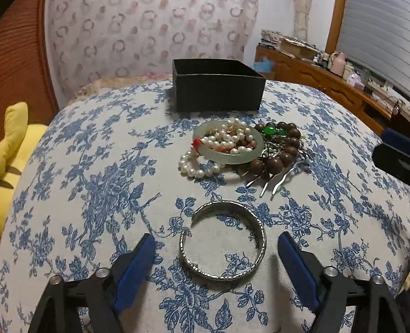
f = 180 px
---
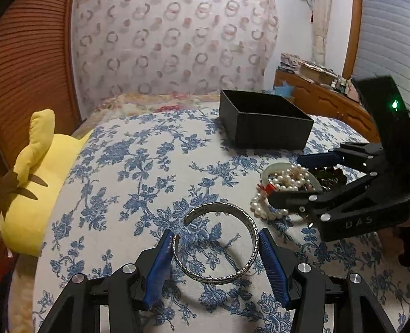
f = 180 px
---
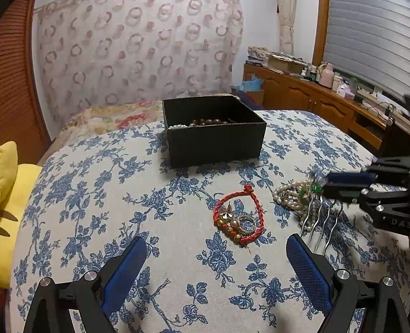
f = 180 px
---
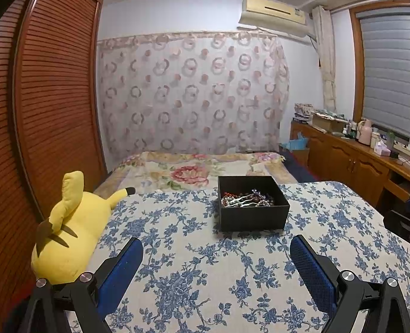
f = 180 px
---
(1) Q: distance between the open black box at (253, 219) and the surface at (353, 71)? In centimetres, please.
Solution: 224.4 centimeters
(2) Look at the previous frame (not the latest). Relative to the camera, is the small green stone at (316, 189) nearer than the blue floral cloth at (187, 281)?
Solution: no
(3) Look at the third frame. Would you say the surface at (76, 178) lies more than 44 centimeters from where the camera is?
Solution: no
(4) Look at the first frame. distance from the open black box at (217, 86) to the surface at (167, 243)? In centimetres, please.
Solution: 20.3 centimeters
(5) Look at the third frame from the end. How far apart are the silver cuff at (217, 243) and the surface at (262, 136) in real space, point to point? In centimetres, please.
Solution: I'd say 17.0 centimeters.
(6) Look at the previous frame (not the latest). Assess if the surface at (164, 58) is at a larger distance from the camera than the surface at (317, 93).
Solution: yes
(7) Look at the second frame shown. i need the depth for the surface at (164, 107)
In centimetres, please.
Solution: 118.6 centimeters or so.
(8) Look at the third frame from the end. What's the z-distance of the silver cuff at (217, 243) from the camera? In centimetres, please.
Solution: The camera is 14.8 centimeters from the silver cuff at (217, 243).
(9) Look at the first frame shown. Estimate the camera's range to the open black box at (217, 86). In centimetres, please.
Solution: 23.3 centimeters.
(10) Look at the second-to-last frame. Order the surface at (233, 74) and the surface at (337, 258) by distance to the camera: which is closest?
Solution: The surface at (337, 258) is closest.
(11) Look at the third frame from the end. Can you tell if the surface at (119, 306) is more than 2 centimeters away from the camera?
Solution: yes
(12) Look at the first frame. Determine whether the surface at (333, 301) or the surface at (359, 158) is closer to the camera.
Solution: Going with the surface at (333, 301).
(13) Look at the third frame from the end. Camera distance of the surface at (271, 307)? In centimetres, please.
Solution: That's 10.0 centimeters.
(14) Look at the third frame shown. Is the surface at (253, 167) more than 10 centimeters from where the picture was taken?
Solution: yes
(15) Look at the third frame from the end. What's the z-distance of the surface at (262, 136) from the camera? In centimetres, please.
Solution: Approximately 25.5 centimeters.
